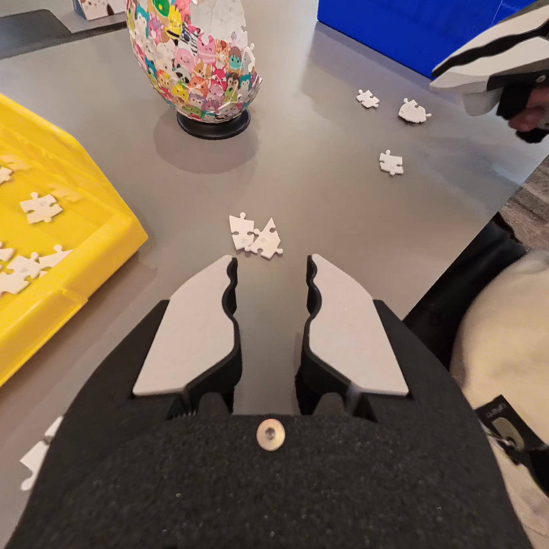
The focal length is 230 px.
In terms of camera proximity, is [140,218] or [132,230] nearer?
[132,230]

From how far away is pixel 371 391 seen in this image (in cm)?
6.1

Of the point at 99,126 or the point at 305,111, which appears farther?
the point at 305,111

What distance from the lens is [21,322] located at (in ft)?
0.436

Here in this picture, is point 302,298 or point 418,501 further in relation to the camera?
point 302,298

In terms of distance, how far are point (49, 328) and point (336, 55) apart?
52.2 centimetres

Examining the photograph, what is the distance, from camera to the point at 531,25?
0.694 ft

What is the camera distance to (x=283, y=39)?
0.389 meters

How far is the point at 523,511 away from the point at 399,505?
21.2cm

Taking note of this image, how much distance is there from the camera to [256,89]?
24.2cm

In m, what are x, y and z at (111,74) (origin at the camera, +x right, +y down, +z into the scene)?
(-0.223, -0.274, 0.315)

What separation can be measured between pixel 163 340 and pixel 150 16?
0.833 feet

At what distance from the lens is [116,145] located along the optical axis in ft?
0.858

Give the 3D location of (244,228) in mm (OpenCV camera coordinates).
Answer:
(-29, -45, 226)

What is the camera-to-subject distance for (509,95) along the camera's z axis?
0.228 meters

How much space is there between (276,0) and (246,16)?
0.313 ft

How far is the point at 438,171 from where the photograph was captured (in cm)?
28.2
